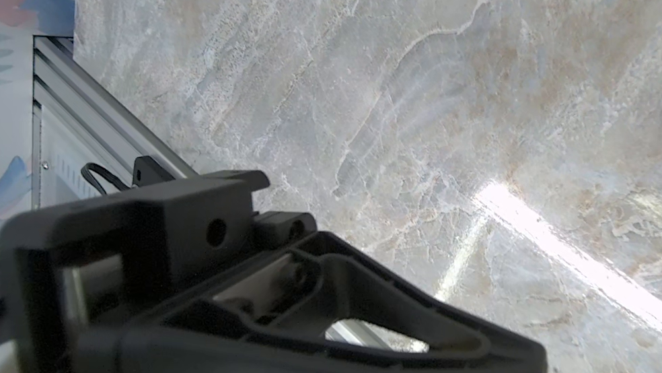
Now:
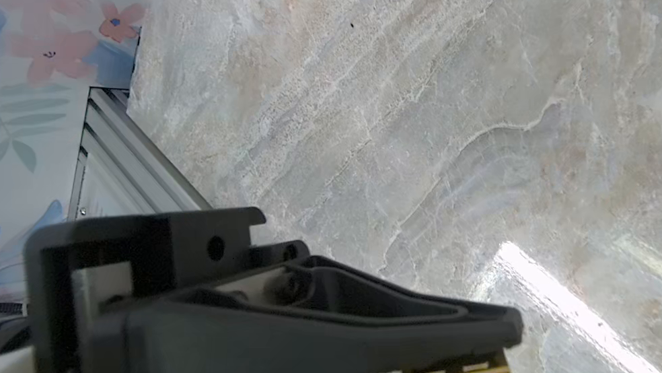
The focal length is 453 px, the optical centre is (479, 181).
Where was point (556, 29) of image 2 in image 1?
out of view
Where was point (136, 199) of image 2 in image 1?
[97, 149]
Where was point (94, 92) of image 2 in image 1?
[39, 41]
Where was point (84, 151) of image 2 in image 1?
[37, 104]
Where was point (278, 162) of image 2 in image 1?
[226, 93]
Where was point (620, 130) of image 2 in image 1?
[548, 23]
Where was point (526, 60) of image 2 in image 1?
out of view
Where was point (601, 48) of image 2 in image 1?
out of view
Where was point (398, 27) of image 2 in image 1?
out of view
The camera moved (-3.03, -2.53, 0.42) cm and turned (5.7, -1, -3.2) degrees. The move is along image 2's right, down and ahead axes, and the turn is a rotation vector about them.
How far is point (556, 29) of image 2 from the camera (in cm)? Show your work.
In image 1: out of view, so can't triangulate
Depth by eye ~ 24.6 cm
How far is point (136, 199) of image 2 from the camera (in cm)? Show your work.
In image 1: (97, 149)
Lens distortion: small
Without the rotation = (97, 149) rotated by (-5.7, 1, 3.2) degrees = (113, 174)
Shift in y = 174 - 199 = -25 px
Pixels from centre = 174 - 181 = -7 px
Depth = (focal length * move down - pixels from centre * move ahead) / shift = (453 * (-2.53) - (-7) * 0.42) / (-25) = (-1146.09 - (-2.94)) / (-25) = -1143.15 / (-25) = 45.7 cm
